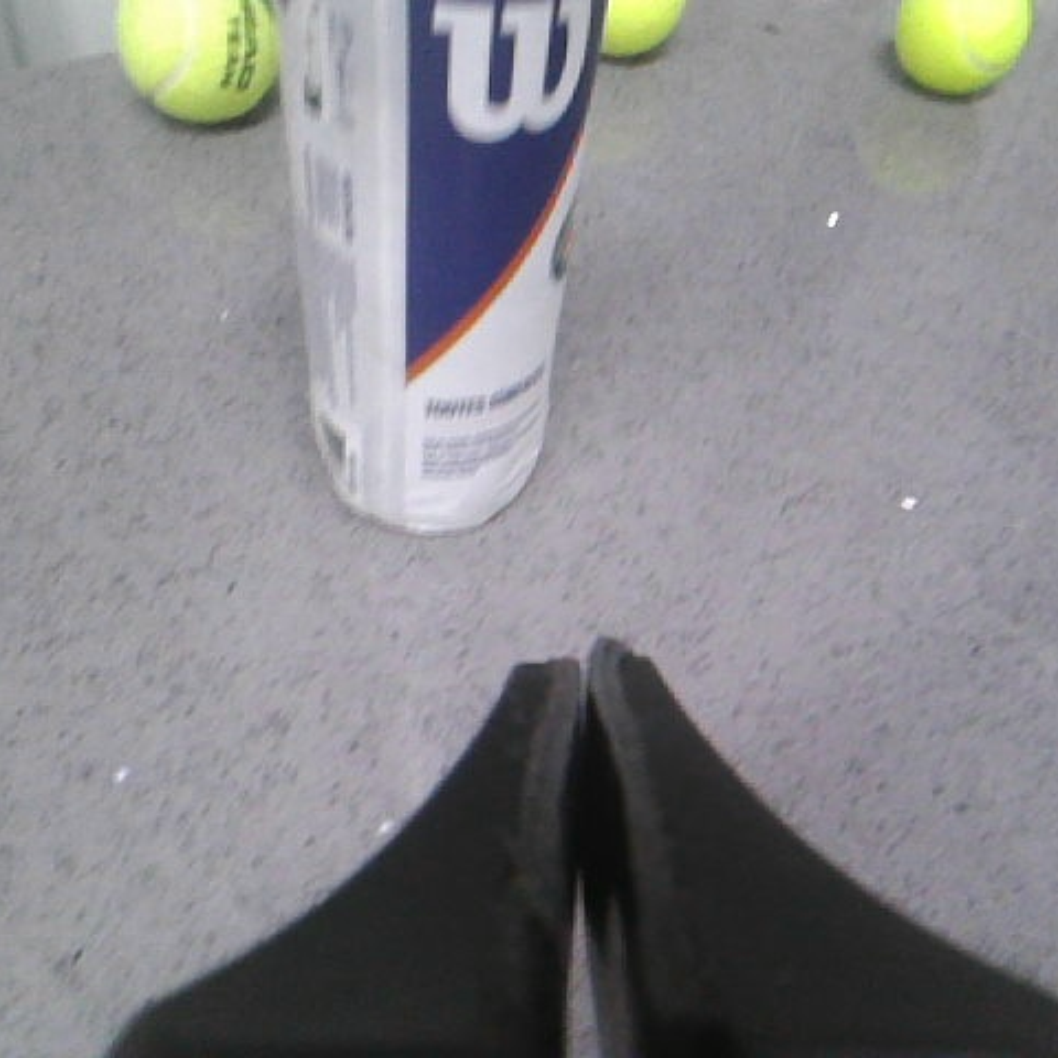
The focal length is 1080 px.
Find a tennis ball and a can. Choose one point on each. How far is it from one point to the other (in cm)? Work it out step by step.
Tennis ball: pixel (959, 45), depth ≈ 54.6 cm
Can: pixel (435, 111), depth ≈ 22.2 cm
Offset across the image ≈ 26.2 cm
Depth offset = 54.6 - 22.2 = 32.4 cm
Total distance = √(offset across the image² + depth offset²) = √(26.2² + 32.4²) = 41.7 cm
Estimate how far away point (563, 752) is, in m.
0.099
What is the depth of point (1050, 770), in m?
0.320
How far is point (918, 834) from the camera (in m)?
0.303
